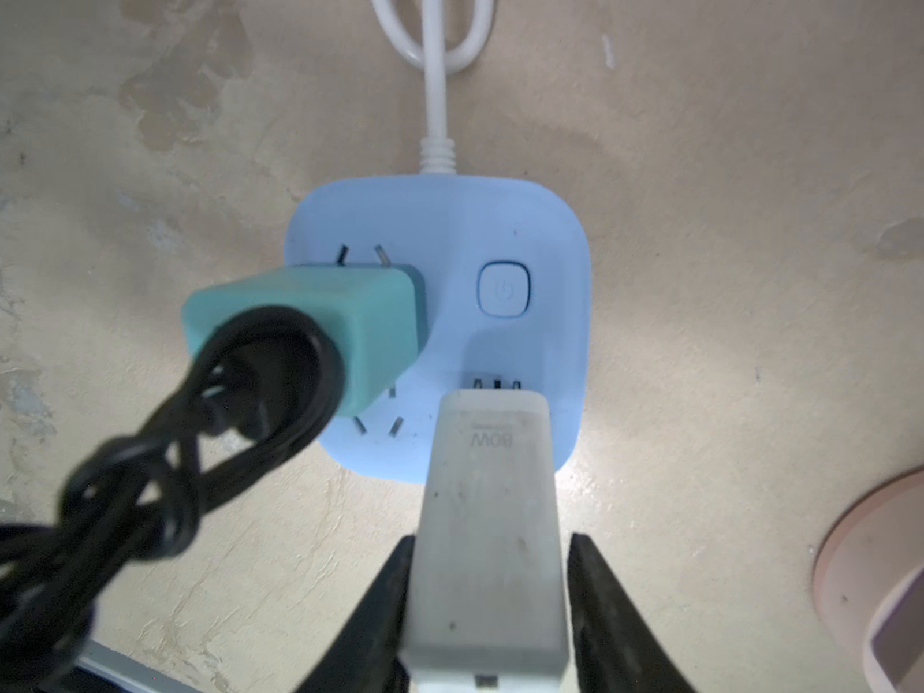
The sideways correction needed to align the end effector with the teal plug at 362,304 is 2.9 centimeters to the left.
The distance from the fingertips to the white plug at 486,636 is 3.2 centimeters.
To be level with the teal plug at 362,304, the gripper must still advance 1.4 centimeters.
